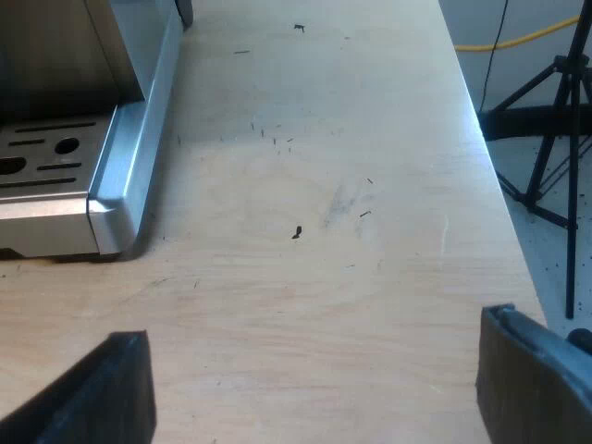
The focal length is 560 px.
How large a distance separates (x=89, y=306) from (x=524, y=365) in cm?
37.4

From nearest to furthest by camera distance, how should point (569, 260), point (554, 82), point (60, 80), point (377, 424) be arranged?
point (377, 424), point (60, 80), point (569, 260), point (554, 82)

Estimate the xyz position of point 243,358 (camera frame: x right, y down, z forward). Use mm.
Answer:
(-40, 83, 374)

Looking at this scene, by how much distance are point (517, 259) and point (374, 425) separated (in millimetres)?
162

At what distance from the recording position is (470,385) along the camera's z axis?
349 mm

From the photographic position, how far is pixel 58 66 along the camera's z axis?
450 mm

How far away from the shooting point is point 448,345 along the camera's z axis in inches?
14.48

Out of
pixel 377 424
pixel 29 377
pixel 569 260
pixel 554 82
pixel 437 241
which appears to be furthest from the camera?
pixel 554 82

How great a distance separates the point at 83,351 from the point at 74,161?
5.60 inches

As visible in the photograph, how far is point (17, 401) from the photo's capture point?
1.206 feet

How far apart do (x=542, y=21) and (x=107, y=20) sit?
3.680 ft

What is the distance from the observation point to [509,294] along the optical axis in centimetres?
38.8

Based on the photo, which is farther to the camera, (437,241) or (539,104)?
(539,104)

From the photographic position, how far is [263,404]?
35.2 cm

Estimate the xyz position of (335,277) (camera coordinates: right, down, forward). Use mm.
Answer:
(22, 33, 410)

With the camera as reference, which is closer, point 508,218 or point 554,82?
point 508,218

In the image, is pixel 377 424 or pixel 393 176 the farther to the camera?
pixel 393 176

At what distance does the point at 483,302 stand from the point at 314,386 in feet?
0.420

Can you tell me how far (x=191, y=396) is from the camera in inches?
14.17

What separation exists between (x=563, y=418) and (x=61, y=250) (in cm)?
40.5

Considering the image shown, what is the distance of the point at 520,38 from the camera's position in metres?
1.294

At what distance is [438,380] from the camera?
352 millimetres

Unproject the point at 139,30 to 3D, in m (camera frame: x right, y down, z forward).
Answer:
(-0.139, -0.171, 0.480)
